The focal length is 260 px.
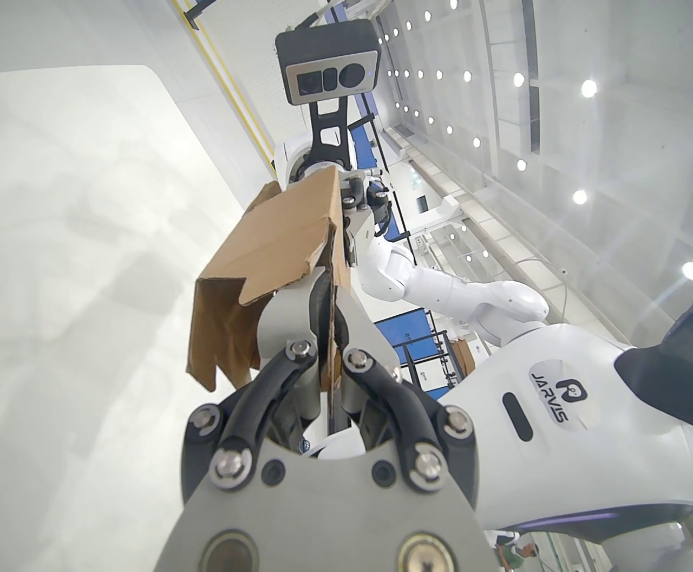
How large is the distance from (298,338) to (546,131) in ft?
18.358

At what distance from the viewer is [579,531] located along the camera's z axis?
0.296 metres

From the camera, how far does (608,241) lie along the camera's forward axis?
353.3 centimetres

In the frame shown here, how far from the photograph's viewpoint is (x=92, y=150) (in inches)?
11.99

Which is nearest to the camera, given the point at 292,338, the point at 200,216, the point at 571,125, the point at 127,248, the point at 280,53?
the point at 292,338

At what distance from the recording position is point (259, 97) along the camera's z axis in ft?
8.122

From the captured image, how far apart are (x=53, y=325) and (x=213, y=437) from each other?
0.263 meters

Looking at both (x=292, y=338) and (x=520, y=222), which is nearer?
(x=292, y=338)

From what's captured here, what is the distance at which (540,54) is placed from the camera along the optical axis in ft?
10.774

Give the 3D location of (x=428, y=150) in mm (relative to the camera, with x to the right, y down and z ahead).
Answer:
(2484, -3566, 6482)

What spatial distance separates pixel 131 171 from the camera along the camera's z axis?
0.355 meters

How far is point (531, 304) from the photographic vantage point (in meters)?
0.503

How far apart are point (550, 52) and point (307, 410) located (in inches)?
211.93

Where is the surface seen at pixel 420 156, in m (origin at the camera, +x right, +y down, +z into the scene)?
(2.291, -3.428, 6.499)

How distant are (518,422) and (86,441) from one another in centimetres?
50.6

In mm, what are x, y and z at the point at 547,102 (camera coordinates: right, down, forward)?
(3220, -2797, 3554)

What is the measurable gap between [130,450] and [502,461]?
45.8 cm

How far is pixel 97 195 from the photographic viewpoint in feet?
0.973

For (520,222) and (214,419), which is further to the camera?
(520,222)

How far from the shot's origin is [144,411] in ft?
0.885

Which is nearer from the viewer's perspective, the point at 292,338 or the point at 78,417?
the point at 292,338

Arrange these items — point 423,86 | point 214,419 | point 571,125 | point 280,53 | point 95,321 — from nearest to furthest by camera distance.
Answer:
point 214,419, point 280,53, point 95,321, point 571,125, point 423,86

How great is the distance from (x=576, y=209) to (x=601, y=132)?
1188 millimetres
